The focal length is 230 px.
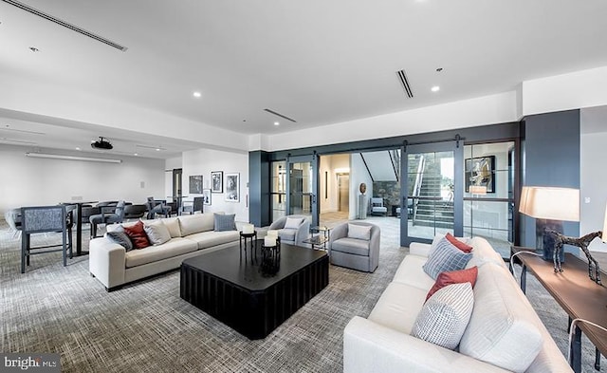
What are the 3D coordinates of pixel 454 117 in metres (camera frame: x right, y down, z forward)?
(3.17, -1.45, 4.75)

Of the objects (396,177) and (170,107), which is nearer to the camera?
(170,107)

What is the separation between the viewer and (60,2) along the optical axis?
2.12 m

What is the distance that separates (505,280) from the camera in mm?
1527

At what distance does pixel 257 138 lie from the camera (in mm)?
7527

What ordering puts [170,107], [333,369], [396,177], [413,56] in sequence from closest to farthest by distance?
[333,369], [413,56], [170,107], [396,177]

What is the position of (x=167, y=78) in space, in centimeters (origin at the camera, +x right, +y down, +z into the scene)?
(-219, -174, 365)

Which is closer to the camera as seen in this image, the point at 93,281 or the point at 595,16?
the point at 595,16

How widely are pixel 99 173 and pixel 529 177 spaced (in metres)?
14.9

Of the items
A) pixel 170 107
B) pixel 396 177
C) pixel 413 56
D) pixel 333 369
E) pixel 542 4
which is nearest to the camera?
pixel 333 369

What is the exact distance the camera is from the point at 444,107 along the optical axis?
4.86m

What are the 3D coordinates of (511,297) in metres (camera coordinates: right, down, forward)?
(1.16, 0.62, 1.26)

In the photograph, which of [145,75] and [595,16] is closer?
[595,16]

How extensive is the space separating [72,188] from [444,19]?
13.7 meters

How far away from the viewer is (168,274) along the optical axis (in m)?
3.60

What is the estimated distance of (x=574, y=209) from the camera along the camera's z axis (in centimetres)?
205

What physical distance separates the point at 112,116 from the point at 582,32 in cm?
729

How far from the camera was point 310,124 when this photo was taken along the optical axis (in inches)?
258

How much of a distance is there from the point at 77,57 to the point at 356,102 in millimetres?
4481

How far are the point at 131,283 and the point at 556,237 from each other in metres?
5.06

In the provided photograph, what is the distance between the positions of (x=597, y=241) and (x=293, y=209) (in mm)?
7049

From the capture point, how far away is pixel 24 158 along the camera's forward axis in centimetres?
876

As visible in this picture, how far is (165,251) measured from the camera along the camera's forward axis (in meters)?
3.55
